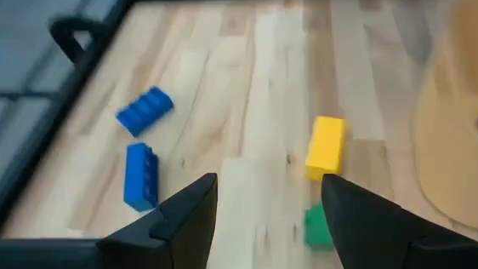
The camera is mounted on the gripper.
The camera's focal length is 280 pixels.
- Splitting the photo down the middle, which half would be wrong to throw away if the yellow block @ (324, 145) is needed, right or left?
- right
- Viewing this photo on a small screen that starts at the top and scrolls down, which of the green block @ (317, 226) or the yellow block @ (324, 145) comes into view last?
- the green block
